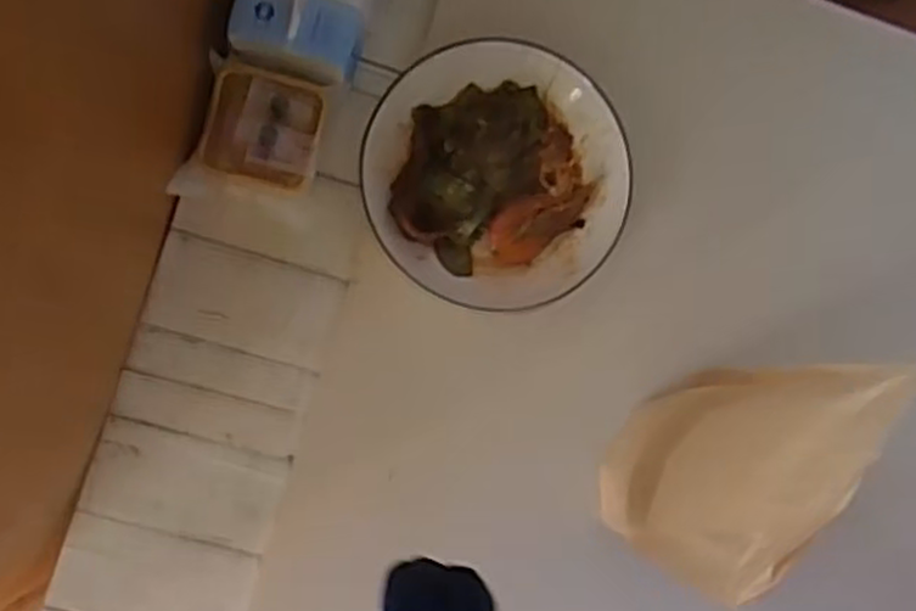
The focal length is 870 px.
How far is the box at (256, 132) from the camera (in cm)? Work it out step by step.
Endpoints: (209, 111), (319, 140)
Physical span ≈ 8.5 cm
Apparent span = sqrt((319 - 209)^2 + (140 - 111)^2) = 114 px
Distance from the camera = focal length * physical span / apparent span = 870 * 8.5 / 114 = 64.9 cm
